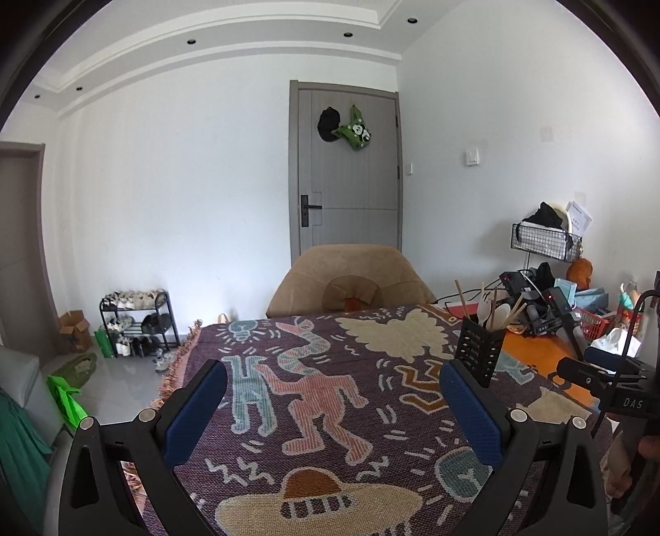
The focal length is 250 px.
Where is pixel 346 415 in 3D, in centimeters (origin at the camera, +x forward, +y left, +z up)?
(35.3, -2.2, -19.6)

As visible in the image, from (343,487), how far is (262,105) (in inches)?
81.82

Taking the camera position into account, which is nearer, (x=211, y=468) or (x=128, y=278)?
(x=211, y=468)

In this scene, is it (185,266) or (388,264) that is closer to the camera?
(388,264)

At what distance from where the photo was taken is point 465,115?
1.016 m

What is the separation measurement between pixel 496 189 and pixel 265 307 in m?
1.751

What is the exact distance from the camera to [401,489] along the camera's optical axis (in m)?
0.220

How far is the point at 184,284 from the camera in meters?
1.751

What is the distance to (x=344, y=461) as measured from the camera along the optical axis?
0.268 meters

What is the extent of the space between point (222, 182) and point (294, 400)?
1.703 metres

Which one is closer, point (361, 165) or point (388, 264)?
point (388, 264)

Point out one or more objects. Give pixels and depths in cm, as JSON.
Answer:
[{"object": "holder", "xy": [478, 350], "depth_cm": 36.1}]

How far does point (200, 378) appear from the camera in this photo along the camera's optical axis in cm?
9.2

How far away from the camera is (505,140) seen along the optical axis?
2.661 feet

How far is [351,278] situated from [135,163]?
1908mm

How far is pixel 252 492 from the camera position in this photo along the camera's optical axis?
215 millimetres

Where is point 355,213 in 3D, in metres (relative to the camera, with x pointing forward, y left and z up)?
(1.881, -0.177, 0.561)

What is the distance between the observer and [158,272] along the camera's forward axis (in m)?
1.672
